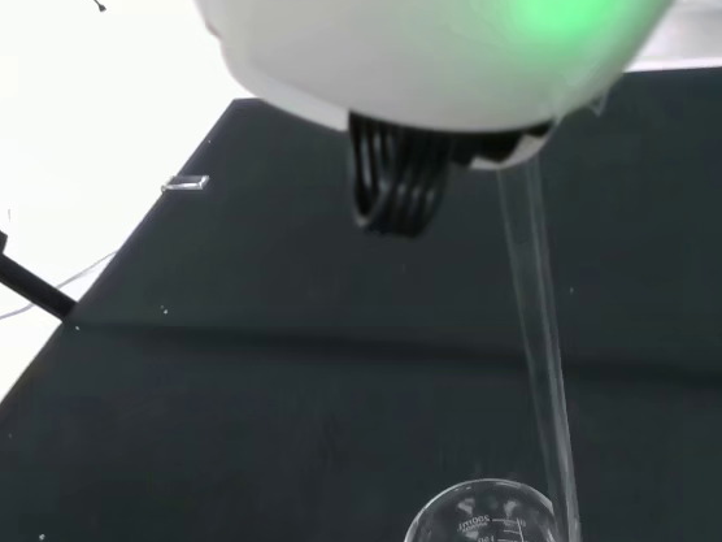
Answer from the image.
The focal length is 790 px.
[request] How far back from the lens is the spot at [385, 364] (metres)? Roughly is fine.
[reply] The spot at [385, 364] sits about 0.52 metres away.
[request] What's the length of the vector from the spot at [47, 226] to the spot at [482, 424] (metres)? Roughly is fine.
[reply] Straight line: 1.97 metres.
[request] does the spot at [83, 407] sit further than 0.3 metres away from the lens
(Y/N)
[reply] Y.
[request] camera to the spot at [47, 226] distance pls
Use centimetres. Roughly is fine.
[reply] I'd estimate 219 centimetres.
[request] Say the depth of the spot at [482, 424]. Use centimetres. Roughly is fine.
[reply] The spot at [482, 424] sits about 47 centimetres away.
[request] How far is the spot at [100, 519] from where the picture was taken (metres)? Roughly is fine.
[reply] The depth is 0.49 metres.
